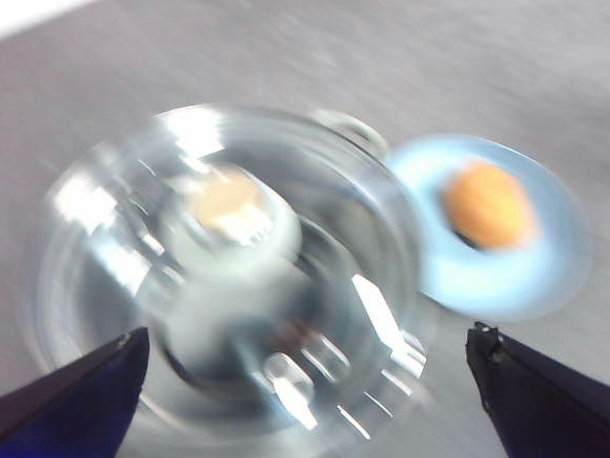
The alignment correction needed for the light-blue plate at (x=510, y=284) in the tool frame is 7.3 inches to the right and 4.6 inches down.
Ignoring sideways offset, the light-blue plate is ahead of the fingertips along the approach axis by 11.2 inches.
